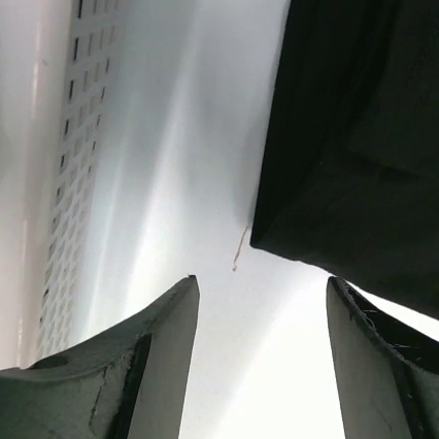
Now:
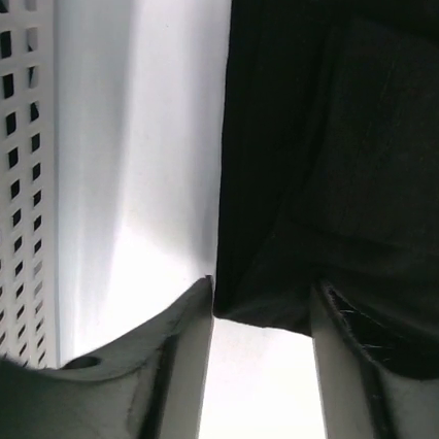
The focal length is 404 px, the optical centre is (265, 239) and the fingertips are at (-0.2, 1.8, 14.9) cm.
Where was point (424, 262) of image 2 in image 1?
out of view
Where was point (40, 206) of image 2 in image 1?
[93, 155]
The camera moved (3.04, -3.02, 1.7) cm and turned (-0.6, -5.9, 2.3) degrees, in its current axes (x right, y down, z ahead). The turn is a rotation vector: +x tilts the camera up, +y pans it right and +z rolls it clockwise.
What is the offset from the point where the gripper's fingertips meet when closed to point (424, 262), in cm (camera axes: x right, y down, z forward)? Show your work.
In image 1: out of view, so can't triangulate
Depth ≈ 14.4 cm
Right of the camera = (x − centre x) × depth / focal length = (424 − 265) × 14.4 / 404 = 5.7 cm
Down from the camera = (y − centre y) × depth / focal length = (262 − 239) × 14.4 / 404 = 0.8 cm
From the fingertips = (right, down, depth) − fingertips = (5.7, 0.8, 14.4) − (-0.2, 1.8, 14.9) = (5.9, -1.0, -0.5) cm
Between the fingers? no
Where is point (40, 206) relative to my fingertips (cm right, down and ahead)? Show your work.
In image 1: (93, 155)
Lens distortion: small
With the camera's turn undone = (93, 155) rotated by (0.6, 5.9, -2.3) degrees = (137, 160)
Shift in x = 137 − 40 = 97 px
Pixels from centre = 137 − 265 = -128 px
Depth = (focal length × move right − pixels from centre × move ahead) / shift = (404 × 3.04 − (-128) × 1.7) / 97 = (1228.16 − (-217.6)) / 97 = 1445.76 / 97 = 14.9 cm
Right of the camera = (x − centre x) × depth / focal length = (40 − 265) × 14.9 / 404 = -8.3 cm
Down from the camera = (y − centre y) × depth / focal length = (206 − 239) × 14.9 / 404 = -1.2 cm
From the fingertips = (right, down, depth) − fingertips = (-8.3, -1.2, 14.9) − (-0.2, 1.8, 14.9) = (-8.1, -3.0, 0.0) cm
Between the fingers? no
